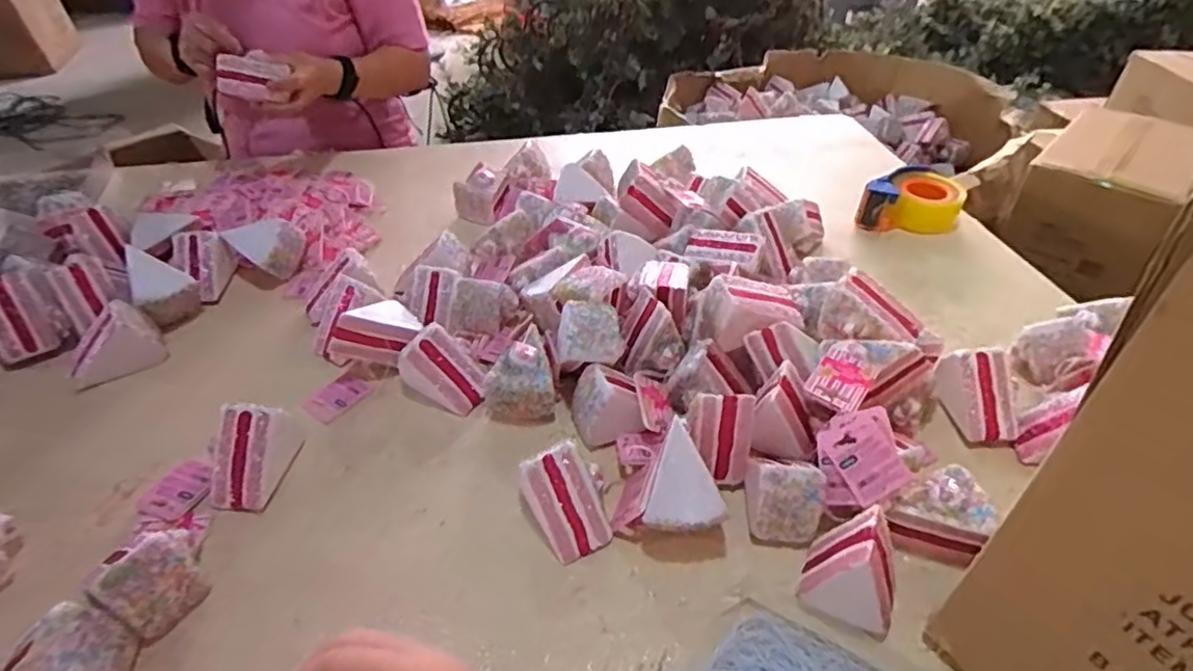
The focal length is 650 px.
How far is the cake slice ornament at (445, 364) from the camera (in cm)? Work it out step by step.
Endpoints: (408, 343), (481, 403)
Real size: about 9.5 cm
Size in the image = sqrt((481 - 408)^2 + (403 - 343)^2) = 94 px
Distance from the camera = focal length * real size / size in the image = 650 * 9.5 / 94 = 65.7 cm
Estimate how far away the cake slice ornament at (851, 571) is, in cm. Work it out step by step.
Endpoints: (877, 505), (877, 638)
Real size: about 9.7 cm
Size in the image = 638 - 505 = 133 px
Distance from the camera = focal length * real size / size in the image = 650 * 9.7 / 133 = 47.4 cm
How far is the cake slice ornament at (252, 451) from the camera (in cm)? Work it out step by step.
Endpoints: (258, 405), (258, 513)
Real size: about 9.4 cm
Size in the image = 513 - 405 = 108 px
Distance from the camera = focal length * real size / size in the image = 650 * 9.4 / 108 = 56.6 cm
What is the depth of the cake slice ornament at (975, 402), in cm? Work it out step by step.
Endpoints: (976, 348), (975, 445)
Real size: about 9.4 cm
Size in the image = sqrt((976 - 975)^2 + (445 - 348)^2) = 97 px
Distance from the camera = focal length * real size / size in the image = 650 * 9.4 / 97 = 63.0 cm
